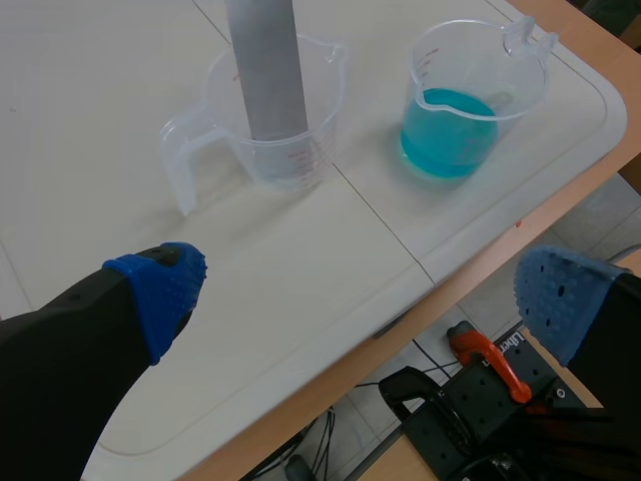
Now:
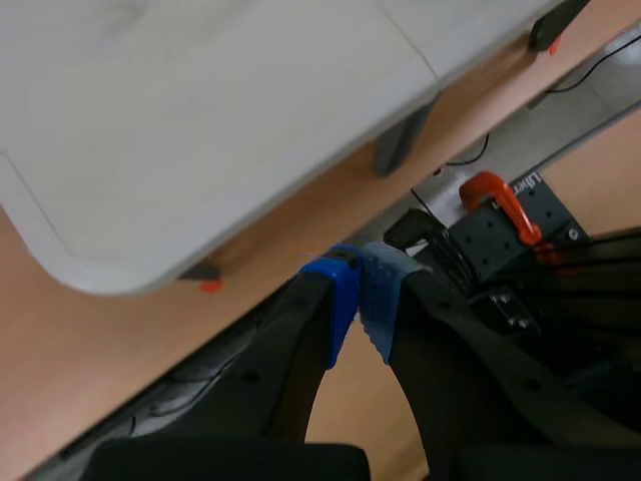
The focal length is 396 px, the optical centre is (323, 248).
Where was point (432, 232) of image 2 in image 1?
[428, 392]
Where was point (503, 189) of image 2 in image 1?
[490, 350]
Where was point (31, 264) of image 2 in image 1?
hidden
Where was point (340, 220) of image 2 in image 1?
[339, 377]
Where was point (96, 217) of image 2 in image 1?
[126, 411]
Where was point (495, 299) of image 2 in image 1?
[495, 463]
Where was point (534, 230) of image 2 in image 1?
[524, 390]
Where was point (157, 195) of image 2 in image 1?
[186, 389]
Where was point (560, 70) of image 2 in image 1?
[526, 239]
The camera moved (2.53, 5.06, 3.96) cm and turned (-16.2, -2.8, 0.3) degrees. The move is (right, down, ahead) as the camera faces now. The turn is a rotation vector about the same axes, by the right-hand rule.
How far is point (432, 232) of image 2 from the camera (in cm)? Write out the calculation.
Same point in image 1: (428, 392)
Lens distortion: small
Without the rotation = (428, 392) rotated by (16.2, 2.8, -0.3) degrees = (443, 275)
Shift in y = 275 - 232 = 43 px
Pixels from centre = 275 - 248 = 27 px
Depth = (focal length × move down - pixels from centre × move ahead) / shift = (396 × 5.06 - 27 × 3.96) / 43 = (2003.76 - 106.92) / 43 = 1896.84 / 43 = 44.1 cm
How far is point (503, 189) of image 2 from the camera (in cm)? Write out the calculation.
Same point in image 1: (490, 350)
Lens distortion: small
Without the rotation = (490, 350) rotated by (16.2, 2.8, -0.3) degrees = (508, 236)
Shift in y = 236 - 189 = 47 px
Pixels from centre = 236 - 248 = -12 px
Depth = (focal length × move down - pixels from centre × move ahead) / shift = (396 × 5.06 - (-12) × 3.96) / 47 = (2003.76 - (-47.52)) / 47 = 2051.28 / 47 = 43.6 cm
